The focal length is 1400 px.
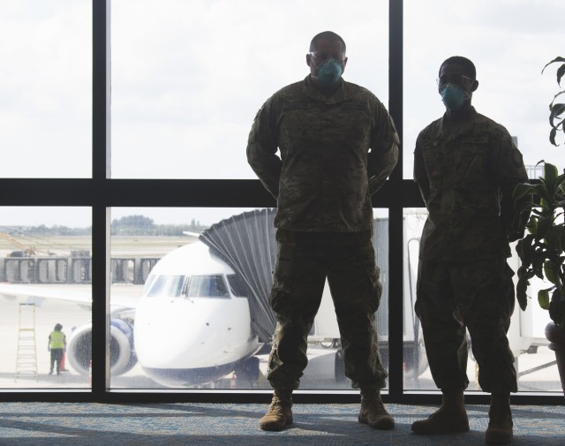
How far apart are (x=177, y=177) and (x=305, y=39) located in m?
0.80

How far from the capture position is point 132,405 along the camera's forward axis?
18.6 feet

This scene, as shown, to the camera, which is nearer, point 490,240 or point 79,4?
point 490,240

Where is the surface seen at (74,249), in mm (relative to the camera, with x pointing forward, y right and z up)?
(5942, -885, -113)

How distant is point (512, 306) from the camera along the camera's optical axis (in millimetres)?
4606

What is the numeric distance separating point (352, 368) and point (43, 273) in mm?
1603

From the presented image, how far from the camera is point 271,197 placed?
5828mm

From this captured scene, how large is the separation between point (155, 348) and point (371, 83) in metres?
1.44

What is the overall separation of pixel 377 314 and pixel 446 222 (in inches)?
51.3

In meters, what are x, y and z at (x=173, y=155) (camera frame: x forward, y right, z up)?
(6.00, -0.47, 0.29)

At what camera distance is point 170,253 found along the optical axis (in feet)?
19.6

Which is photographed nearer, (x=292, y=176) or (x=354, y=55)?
(x=292, y=176)

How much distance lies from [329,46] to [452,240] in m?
0.83

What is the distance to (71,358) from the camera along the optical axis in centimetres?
593

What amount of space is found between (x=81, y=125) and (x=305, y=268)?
1509mm

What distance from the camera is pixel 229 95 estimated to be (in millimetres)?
6040

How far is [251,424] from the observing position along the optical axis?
4999mm

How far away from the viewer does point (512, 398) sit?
18.6 feet

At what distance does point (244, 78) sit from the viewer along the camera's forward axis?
19.8ft

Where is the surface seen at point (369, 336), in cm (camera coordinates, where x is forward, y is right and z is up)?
(500, 31, -40)
